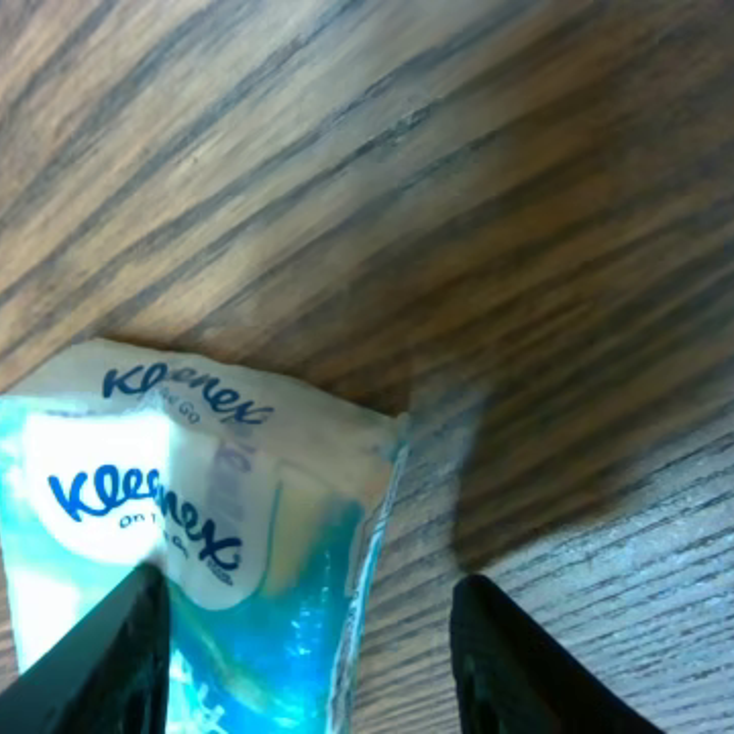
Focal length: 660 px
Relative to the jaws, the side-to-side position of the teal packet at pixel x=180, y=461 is 1.8 cm to the left.
